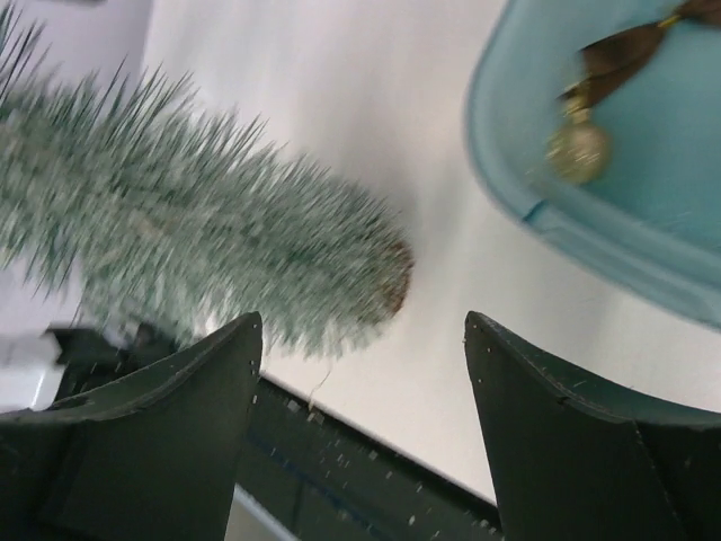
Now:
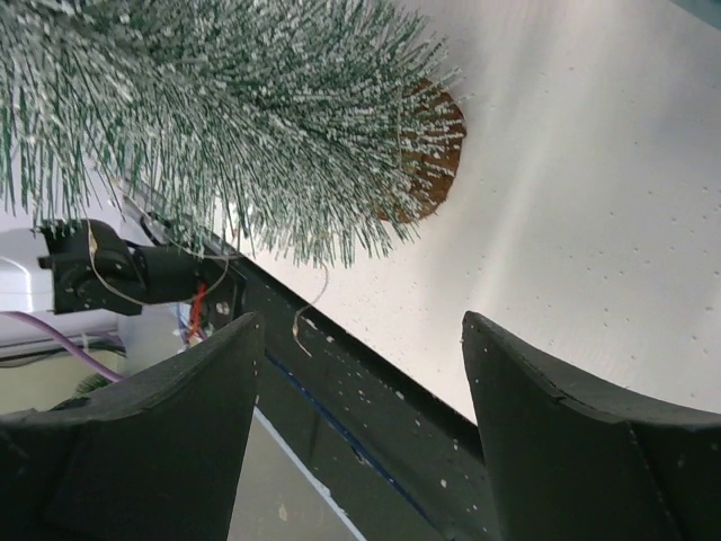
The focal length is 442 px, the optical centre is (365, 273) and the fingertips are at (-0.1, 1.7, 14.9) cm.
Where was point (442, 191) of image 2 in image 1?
[400, 301]
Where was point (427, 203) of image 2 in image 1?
[393, 310]
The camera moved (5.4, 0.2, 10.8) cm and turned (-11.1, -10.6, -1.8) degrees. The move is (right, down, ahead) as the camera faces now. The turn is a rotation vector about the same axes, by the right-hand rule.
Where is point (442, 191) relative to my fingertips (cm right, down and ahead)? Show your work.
In image 1: (400, 301)
Lens distortion: small
Without the rotation = (400, 301) rotated by (11.1, 10.6, 1.8) degrees = (486, 217)
Shift in x = 486 - 442 = 44 px
Pixels from centre = 486 - 365 = 121 px
Depth = (focal length × move right - pixels from centre × move ahead) / shift = (442 × 5.4 - 121 × 10.8) / 44 = (2386.8 - 1306.8) / 44 = 1080 / 44 = 24.5 cm
Right of the camera = (x - centre x) × depth / focal length = (442 - 365) × 24.5 / 442 = 4.3 cm
Down from the camera = (y - centre y) × depth / focal length = (191 - 273) × 24.5 / 442 = -4.5 cm
Offset = (right, down, depth) - fingertips = (4.3, -4.5, 24.5) - (-0.1, 1.7, 14.9) = (4.4, -6.2, 9.6) cm
Is that point where the fingertips would close? no
